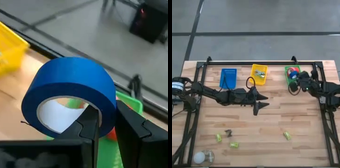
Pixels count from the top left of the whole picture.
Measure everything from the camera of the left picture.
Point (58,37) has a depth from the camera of 206.3 centimetres.
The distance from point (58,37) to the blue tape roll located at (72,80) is 210.1 centimetres.
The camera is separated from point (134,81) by 33.9 centimetres.
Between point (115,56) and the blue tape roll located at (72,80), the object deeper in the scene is point (115,56).
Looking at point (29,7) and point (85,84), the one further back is point (29,7).
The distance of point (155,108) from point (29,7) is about 261.7 centimetres.
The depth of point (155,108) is 31.4 centimetres.
